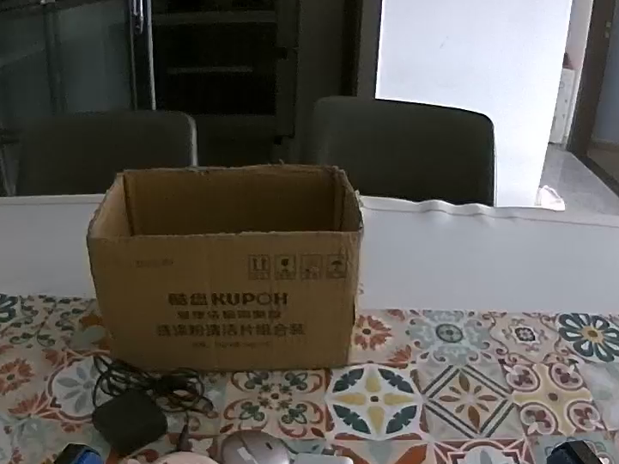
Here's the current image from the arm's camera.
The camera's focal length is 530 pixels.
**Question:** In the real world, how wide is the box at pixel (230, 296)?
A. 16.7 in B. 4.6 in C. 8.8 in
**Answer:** C

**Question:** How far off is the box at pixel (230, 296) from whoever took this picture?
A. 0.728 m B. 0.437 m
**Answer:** B

